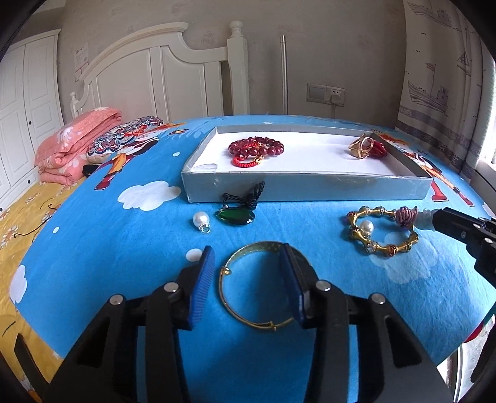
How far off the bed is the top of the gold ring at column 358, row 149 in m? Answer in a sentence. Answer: Its top is 0.037m up.
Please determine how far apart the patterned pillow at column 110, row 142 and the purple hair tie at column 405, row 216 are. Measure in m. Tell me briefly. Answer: ~0.821m
